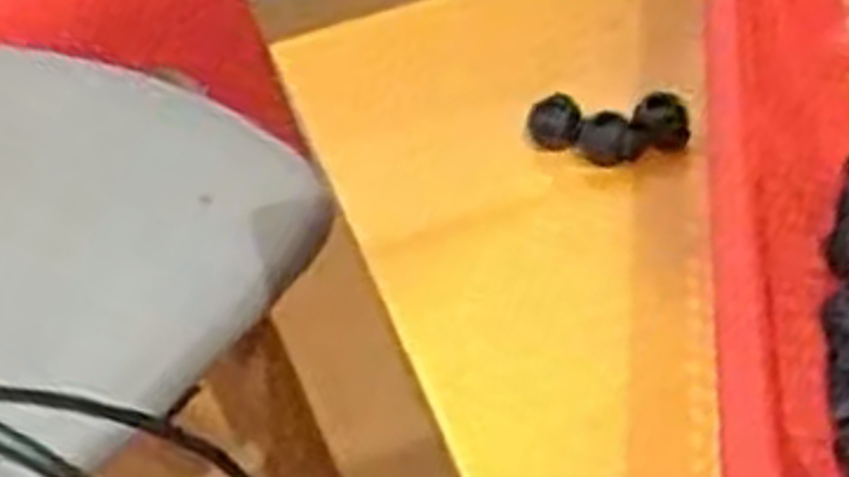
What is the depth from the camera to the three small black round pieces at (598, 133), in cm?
49.6
